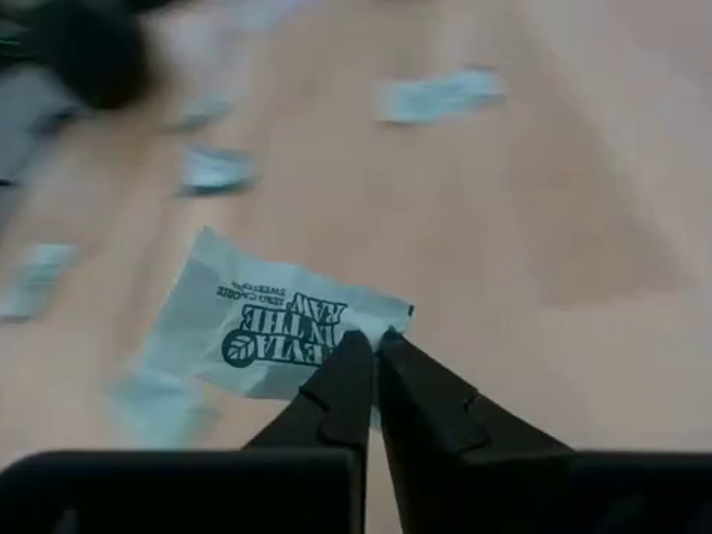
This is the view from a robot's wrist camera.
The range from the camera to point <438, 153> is 26.3 centimetres.
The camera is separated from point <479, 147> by 25.6 centimetres.
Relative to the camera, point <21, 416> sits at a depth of 23.9 centimetres.
